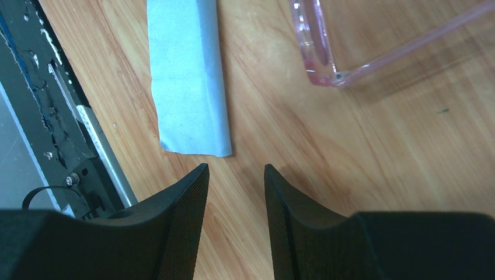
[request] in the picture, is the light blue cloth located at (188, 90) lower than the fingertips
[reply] No.
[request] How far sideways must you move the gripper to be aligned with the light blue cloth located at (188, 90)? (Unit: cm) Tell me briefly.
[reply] 3.5 cm to the left or so.
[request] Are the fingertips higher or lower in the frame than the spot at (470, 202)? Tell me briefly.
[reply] In the frame, the fingertips appear higher than the spot at (470, 202).
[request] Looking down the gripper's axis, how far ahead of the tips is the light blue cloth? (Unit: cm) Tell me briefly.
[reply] The light blue cloth: 5.9 cm.
